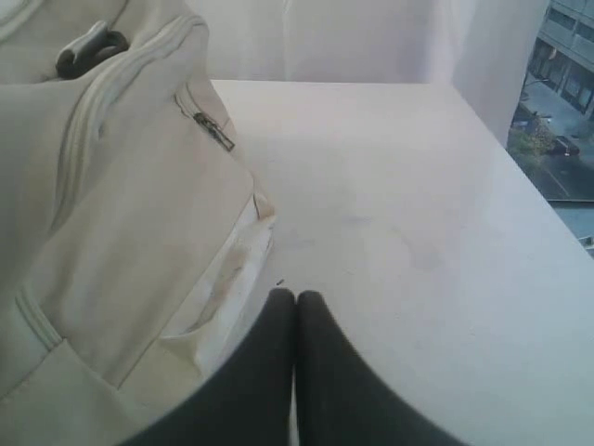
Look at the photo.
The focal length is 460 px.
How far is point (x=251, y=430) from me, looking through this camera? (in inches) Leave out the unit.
2.4

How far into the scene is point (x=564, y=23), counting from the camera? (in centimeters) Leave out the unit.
212.4

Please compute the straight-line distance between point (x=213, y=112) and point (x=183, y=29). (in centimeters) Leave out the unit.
12.3

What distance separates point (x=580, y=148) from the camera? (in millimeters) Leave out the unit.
2080

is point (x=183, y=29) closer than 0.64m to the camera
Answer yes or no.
yes

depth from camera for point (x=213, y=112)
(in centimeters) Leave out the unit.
40.4

